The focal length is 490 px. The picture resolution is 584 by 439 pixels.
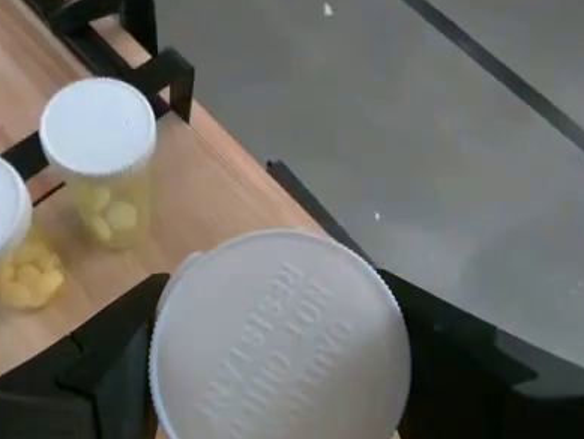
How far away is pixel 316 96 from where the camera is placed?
141.8 centimetres

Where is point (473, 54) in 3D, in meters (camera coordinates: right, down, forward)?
(0.571, -0.525, 1.619)

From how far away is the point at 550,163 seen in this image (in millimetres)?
1537

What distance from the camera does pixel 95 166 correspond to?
0.341ft

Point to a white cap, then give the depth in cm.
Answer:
(276, 349), 8.0 cm

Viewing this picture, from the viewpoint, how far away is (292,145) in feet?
4.405

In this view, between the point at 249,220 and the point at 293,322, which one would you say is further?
the point at 249,220

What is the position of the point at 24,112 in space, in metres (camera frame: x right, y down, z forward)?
(-0.187, -0.075, 0.317)

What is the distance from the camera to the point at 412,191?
138.2 centimetres

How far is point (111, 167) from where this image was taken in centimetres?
10.5

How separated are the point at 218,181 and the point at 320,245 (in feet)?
0.323

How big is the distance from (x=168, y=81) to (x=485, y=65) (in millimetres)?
1622

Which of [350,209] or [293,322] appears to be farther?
[350,209]

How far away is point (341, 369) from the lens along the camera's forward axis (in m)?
0.081

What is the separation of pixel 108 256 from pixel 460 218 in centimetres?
133.8

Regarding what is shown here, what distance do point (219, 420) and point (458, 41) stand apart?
5.744 ft

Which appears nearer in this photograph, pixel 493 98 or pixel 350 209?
pixel 350 209

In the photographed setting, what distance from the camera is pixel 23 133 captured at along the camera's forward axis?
1.022 feet
